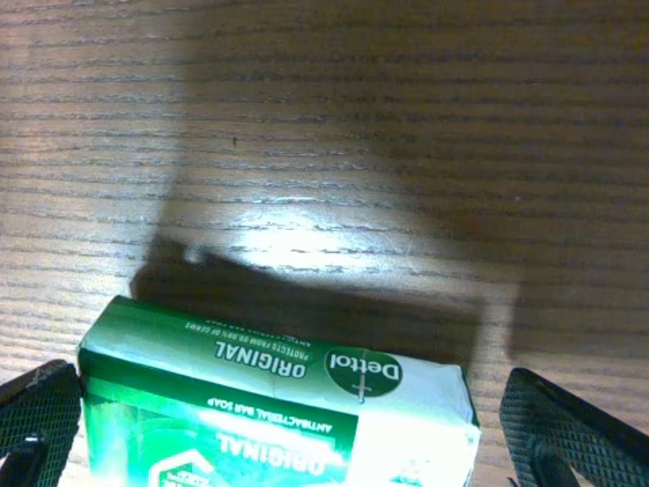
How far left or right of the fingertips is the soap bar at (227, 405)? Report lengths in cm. left by 1.1
